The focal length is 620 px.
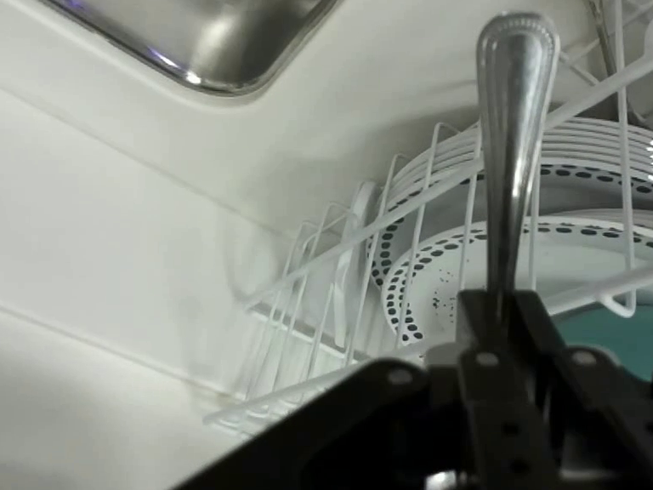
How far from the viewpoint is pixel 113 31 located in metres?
0.475

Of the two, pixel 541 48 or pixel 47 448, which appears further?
pixel 47 448

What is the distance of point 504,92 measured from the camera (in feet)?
0.513

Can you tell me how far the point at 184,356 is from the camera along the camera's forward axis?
0.510 m

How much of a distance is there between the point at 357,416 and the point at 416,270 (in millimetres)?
325

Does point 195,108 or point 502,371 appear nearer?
point 502,371

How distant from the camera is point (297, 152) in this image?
1.691 feet

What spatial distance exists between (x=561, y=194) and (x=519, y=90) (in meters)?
0.243

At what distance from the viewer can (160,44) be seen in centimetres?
49.3

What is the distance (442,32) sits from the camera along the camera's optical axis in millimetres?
385

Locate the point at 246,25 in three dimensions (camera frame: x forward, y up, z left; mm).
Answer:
(511, 175, 63)

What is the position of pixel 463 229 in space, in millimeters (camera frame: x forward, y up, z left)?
(381, 10, -85)

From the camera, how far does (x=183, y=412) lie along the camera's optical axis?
1.614ft

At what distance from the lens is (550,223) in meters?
0.345

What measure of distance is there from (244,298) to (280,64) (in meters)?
0.215

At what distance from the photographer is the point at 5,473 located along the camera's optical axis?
42.7 cm

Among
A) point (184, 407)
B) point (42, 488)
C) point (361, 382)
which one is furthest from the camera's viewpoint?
point (184, 407)

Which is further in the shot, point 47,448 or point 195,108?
point 195,108

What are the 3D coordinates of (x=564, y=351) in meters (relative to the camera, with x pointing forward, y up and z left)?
(0.126, -0.022, -0.050)

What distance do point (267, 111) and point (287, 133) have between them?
0.085ft

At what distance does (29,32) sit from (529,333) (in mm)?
454

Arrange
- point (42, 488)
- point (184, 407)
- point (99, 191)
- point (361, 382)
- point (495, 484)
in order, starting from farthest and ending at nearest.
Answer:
1. point (99, 191)
2. point (184, 407)
3. point (42, 488)
4. point (361, 382)
5. point (495, 484)

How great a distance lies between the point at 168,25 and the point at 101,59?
0.190ft
